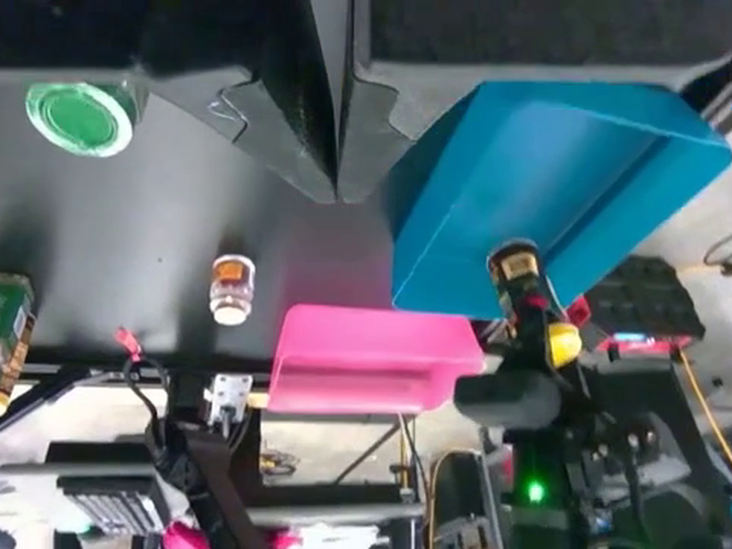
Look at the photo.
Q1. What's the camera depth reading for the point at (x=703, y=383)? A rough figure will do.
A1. 3.55 metres, roughly.

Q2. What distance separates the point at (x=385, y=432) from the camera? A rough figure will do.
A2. Roughly 3.61 metres.

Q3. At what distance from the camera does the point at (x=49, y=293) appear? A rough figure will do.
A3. Its depth is about 0.53 metres.

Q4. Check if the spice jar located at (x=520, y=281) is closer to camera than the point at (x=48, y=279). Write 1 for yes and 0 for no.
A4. 1

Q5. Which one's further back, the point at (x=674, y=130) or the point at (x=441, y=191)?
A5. The point at (x=441, y=191) sits farther back.

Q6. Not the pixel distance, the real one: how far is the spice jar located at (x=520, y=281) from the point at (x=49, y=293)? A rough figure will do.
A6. Roughly 0.48 metres in a straight line.

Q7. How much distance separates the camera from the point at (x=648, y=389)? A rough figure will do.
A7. 2.96 metres from the camera.

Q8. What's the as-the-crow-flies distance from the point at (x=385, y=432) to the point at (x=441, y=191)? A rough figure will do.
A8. roughly 3.44 metres

